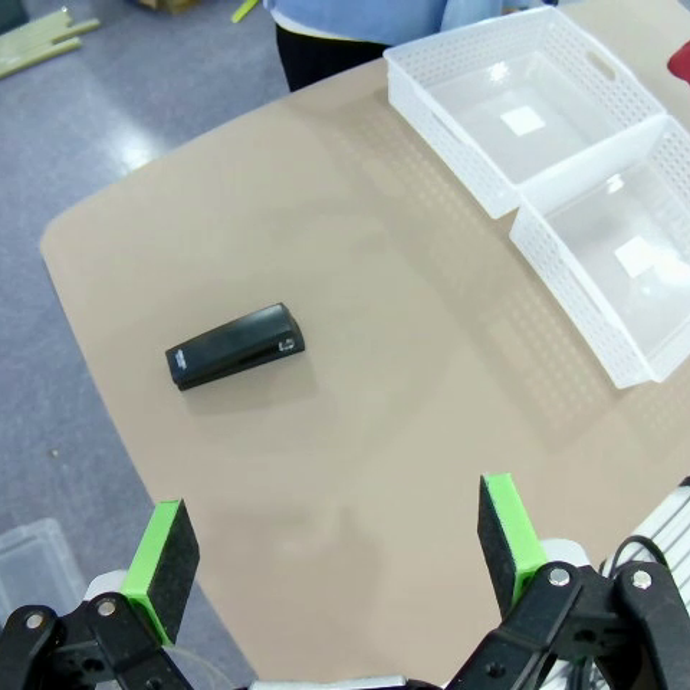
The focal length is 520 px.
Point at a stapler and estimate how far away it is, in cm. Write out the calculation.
Pixel: (236, 345)
Endpoints: (170, 367), (298, 324)
Size in pixels = √((298 − 170)² + (367 − 324)²) = 135 px
True size ≈ 11.5 cm
Distance from the camera = focal length × true size ÷ size in pixels = 520 × 11.5 ÷ 135 = 44.3 cm
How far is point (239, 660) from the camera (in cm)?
116.5
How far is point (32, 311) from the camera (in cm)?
151.7
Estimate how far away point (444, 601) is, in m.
0.399
